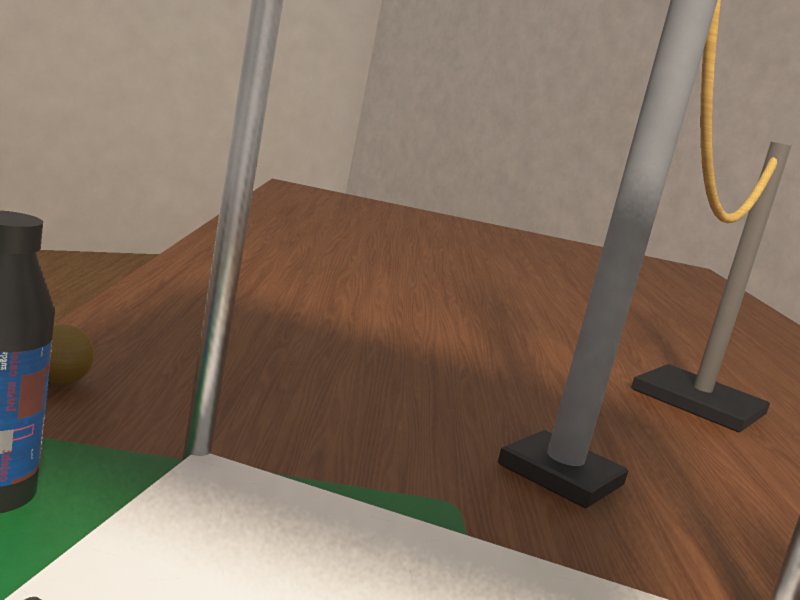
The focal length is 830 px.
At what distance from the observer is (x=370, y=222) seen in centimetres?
141.8

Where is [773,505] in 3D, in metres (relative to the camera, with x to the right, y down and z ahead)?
(0.275, 0.151, 0.607)

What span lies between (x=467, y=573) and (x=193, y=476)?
0.160 m

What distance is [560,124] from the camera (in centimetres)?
313.8

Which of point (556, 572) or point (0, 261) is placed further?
point (556, 572)

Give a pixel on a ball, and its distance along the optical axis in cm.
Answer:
(69, 355), 53.6 cm

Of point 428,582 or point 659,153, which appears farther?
point 659,153

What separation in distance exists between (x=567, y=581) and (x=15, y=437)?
0.288 metres

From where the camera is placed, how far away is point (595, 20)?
3010 millimetres

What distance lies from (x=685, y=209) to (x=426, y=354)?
217.3cm

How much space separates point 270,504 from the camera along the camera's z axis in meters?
0.449

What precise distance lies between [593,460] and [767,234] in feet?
7.149

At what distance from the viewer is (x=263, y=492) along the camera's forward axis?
45.9cm

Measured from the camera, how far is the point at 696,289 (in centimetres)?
144.2

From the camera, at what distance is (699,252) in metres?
2.680

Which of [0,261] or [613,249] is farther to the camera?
[613,249]

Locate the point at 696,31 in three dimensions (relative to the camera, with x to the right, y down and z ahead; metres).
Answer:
(0.177, -0.160, 0.491)

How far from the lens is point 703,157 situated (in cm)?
60.2
